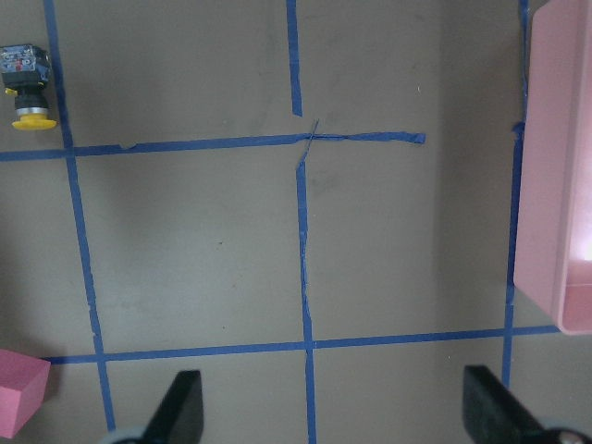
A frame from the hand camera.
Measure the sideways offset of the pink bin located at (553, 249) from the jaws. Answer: Right 0.224 m
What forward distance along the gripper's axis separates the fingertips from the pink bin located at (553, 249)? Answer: 0.244 m
